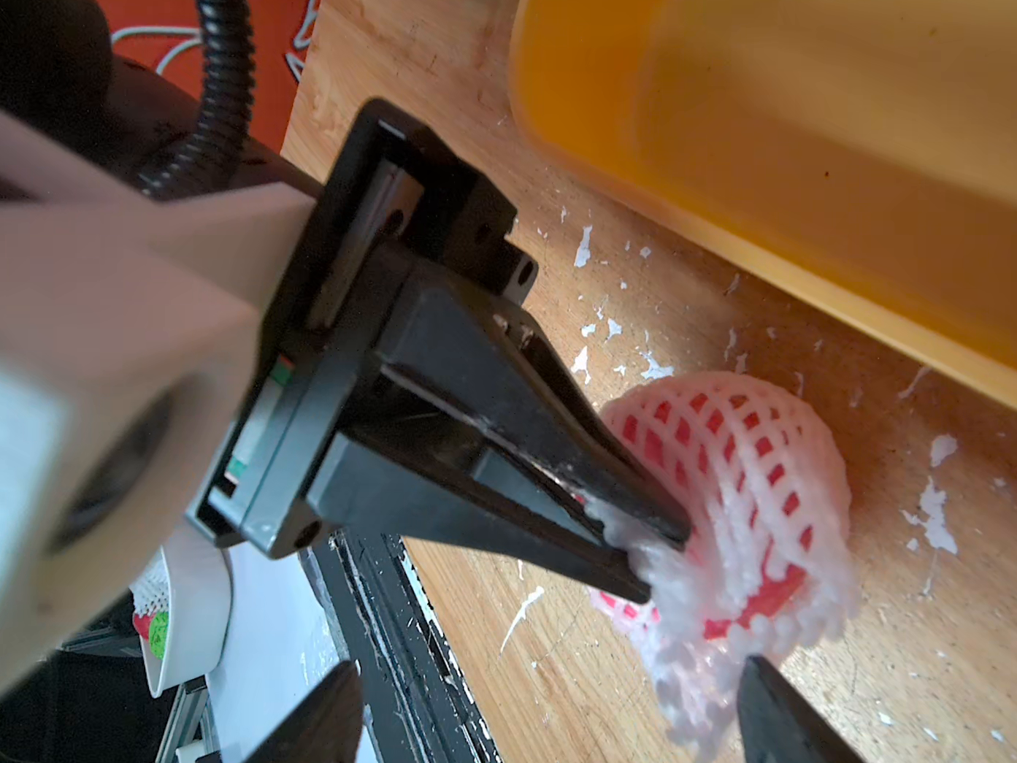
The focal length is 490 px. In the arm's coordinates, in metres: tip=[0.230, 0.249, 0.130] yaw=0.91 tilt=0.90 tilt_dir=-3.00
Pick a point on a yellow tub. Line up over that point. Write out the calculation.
Yellow tub: at (930, 206)
Going straight down, the gripper lands at: (666, 632)
Error right in the picture ≈ 0.054 m
Error up in the picture ≈ 0.116 m
Picture right, in the arm's axes = (cos(yaw), sin(yaw)) = (cos(0.91), sin(0.91)) = (0.614, 0.790)
Picture up, in the arm's axes = (-sin(yaw), cos(yaw)) = (-0.790, 0.614)
Move = error right × picture right + error up × picture up = 0.054 × (0.614, 0.790) + 0.116 × (-0.790, 0.614) = (-0.058, 0.114) m
New position = tip + move = (0.230, 0.249) + (-0.058, 0.114) = (0.172, 0.363) m
Length of the move = √((-0.058)² + 0.114²) = 0.128 m
Lined up before the move (within 0.02 m)? 0.128 ≥ 0.02, so no
